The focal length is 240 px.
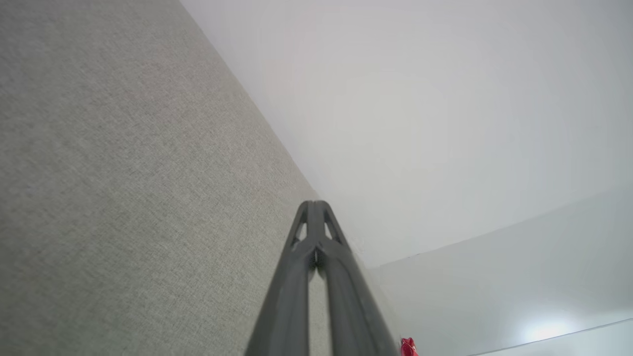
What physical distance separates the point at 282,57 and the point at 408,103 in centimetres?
29.9

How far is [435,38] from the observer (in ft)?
1.50

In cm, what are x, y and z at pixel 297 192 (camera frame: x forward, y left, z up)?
(38.7, 2.6, -3.5)

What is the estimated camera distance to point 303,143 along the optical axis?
630mm

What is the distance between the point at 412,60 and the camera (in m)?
0.49

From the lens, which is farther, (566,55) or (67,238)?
(566,55)

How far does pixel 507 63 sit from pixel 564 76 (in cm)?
12.8

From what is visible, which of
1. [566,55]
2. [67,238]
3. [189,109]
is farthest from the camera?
[566,55]

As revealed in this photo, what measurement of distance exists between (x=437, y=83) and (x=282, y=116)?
0.36 m

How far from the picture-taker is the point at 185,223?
190 millimetres

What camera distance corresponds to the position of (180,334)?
0.16 metres

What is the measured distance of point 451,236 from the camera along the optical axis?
2.472 feet

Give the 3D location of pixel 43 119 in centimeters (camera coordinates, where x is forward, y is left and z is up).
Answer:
(13.7, 16.2, 3.1)

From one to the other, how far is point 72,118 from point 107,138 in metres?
0.02

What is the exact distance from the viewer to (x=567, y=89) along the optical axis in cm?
47.8

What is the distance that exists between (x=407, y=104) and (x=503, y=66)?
0.637 ft

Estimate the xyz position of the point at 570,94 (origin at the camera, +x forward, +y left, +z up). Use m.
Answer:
(0.486, -0.547, 0.163)

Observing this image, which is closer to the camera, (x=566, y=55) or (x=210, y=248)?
(x=210, y=248)

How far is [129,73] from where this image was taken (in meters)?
0.21

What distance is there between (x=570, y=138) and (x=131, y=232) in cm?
84.3

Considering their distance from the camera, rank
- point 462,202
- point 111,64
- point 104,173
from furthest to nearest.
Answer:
point 462,202
point 111,64
point 104,173

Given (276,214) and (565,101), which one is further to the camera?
(565,101)

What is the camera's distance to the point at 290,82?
0.55 meters
